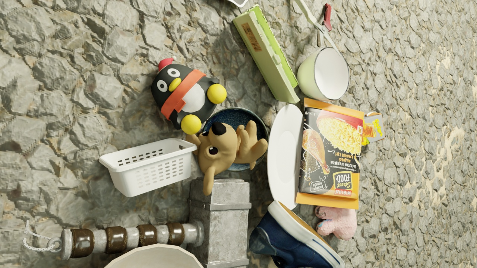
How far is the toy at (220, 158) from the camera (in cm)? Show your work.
Endpoints: (200, 169), (266, 139)
Actual span ≈ 11.3 cm
Apparent span = sqrt((266 - 200)^2 + (169 - 139)^2) = 72 px
Focal length ≈ 340 px
Distance = focal length * actual span / apparent span = 340 * 11.3 / 72 = 53.4 cm
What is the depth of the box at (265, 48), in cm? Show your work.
Endpoints: (245, 12), (295, 103)
Actual span ≈ 20.2 cm
Apparent span = sqrt((295 - 245)^2 + (103 - 12)^2) = 104 px
Distance = focal length * actual span / apparent span = 340 * 20.2 / 104 = 66.0 cm
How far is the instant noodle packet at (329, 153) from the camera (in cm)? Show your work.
Endpoints: (335, 105), (326, 206)
Actual span ≈ 21.9 cm
Apparent span = sqrt((335 - 326)^2 + (206 - 105)^2) = 101 px
Distance = focal length * actual span / apparent span = 340 * 21.9 / 101 = 73.7 cm
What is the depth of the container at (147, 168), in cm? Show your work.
Endpoints: (108, 171), (196, 148)
Actual span ≈ 13.7 cm
Apparent span = sqrt((196 - 108)^2 + (171 - 148)^2) = 91 px
Distance = focal length * actual span / apparent span = 340 * 13.7 / 91 = 51.2 cm
